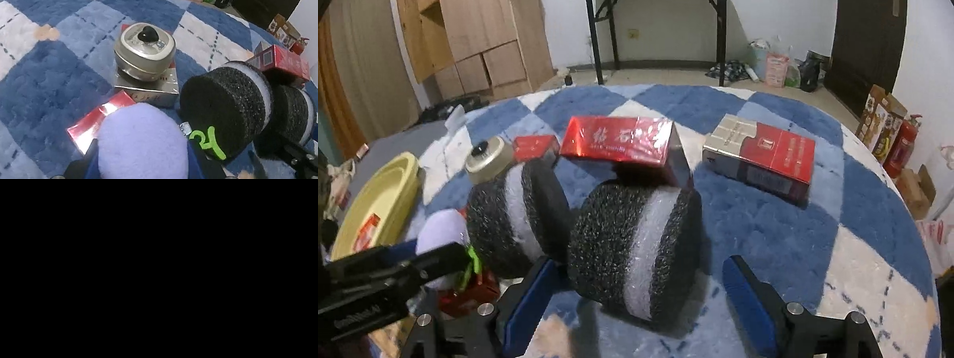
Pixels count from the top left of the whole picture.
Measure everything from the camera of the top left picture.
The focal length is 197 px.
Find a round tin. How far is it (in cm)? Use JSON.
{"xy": [144, 53], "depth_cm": 13.8}
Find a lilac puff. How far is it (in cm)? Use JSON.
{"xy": [143, 155], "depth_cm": 9.3}
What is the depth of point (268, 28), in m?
1.17
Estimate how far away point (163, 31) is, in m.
0.15
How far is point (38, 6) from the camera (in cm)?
21.8
